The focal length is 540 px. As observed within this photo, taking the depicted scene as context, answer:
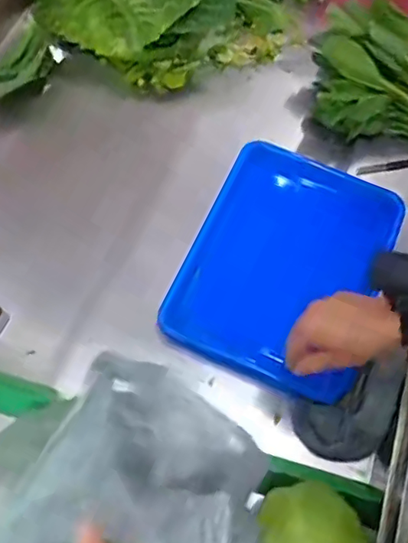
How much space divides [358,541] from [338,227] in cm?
39.9

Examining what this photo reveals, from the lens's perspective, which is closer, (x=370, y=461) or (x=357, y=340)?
(x=357, y=340)

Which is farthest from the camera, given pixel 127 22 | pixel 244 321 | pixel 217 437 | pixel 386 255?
pixel 127 22

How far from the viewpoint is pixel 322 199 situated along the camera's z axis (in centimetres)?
75.5

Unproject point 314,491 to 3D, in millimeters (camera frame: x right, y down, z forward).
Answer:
(105, 209, 512)

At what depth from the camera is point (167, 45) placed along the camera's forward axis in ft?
2.777

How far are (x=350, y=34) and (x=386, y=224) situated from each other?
11.68 inches

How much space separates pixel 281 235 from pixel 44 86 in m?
0.445

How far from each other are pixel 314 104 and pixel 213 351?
41.6 cm

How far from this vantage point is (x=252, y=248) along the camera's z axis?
29.06 inches

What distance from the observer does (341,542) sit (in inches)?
19.46

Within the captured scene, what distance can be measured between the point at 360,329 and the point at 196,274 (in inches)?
10.55

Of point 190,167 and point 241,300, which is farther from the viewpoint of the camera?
point 190,167

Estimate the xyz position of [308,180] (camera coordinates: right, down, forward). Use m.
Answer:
(0.148, -0.130, 0.764)

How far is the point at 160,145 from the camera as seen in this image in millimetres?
835

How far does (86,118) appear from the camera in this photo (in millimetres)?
837

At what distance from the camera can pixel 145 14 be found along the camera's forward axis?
81.3cm

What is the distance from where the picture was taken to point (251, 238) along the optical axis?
742 millimetres

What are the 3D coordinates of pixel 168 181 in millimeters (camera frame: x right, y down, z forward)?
(-56, -143, 852)

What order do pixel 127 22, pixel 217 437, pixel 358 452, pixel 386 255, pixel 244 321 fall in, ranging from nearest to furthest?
pixel 217 437, pixel 386 255, pixel 358 452, pixel 244 321, pixel 127 22

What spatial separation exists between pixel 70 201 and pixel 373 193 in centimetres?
46.5

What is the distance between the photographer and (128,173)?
2.786 ft

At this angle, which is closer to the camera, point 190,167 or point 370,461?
point 370,461
